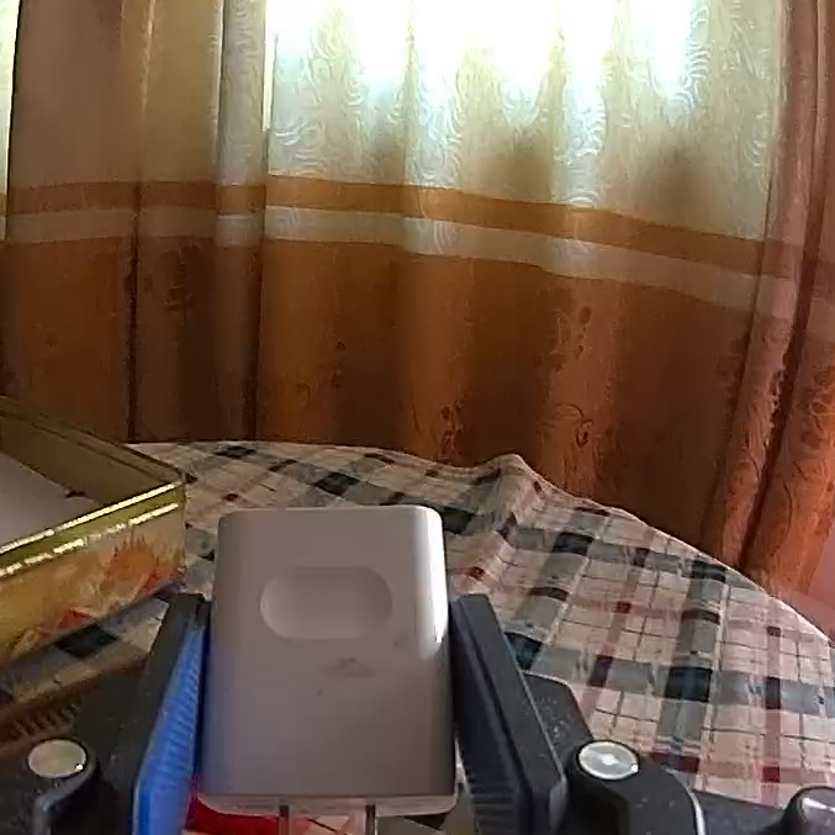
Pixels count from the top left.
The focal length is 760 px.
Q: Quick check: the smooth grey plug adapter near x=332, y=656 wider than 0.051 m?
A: no
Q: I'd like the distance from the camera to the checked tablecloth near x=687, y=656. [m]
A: Roughly 0.306 m from the viewpoint.
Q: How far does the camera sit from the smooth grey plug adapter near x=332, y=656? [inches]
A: That's 4.1 in.
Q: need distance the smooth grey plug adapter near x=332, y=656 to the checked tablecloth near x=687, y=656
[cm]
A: Straight line: 27.1 cm.
